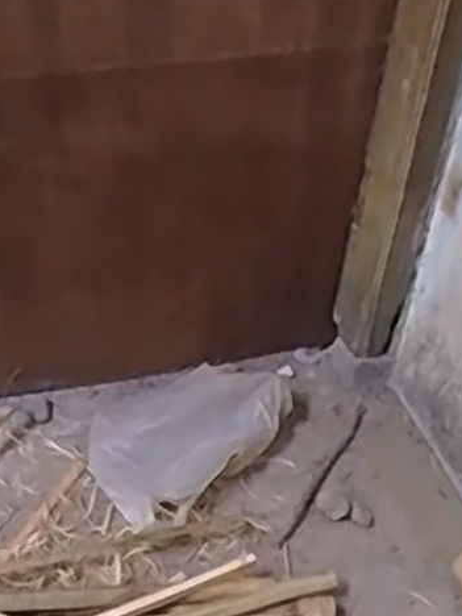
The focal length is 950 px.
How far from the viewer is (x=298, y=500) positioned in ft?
4.43

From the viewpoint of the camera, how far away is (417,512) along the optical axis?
1351 mm

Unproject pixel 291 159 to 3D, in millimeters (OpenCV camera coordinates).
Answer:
(86, -210, 1421)

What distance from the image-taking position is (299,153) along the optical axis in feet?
4.65

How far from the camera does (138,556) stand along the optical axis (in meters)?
1.23

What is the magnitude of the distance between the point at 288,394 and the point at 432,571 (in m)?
0.35

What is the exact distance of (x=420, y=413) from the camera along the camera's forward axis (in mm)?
1494

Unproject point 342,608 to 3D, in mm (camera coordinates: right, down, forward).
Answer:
(145, 385, 1184)

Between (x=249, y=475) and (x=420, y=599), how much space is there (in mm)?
308

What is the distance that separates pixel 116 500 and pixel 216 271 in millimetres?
410

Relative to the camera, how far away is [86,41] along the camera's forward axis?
1199 millimetres

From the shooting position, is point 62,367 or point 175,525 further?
point 62,367

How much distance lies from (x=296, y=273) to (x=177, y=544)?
510 mm

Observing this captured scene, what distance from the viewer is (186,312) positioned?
153.1cm

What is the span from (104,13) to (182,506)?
0.63 metres

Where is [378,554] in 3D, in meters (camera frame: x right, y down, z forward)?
(0.203, 0.338, 1.277)

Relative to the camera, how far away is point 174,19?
1.23 metres

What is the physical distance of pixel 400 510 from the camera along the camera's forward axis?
135.2cm

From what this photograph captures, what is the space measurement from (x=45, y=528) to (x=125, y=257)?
16.69 inches

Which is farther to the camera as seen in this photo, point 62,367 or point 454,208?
point 62,367
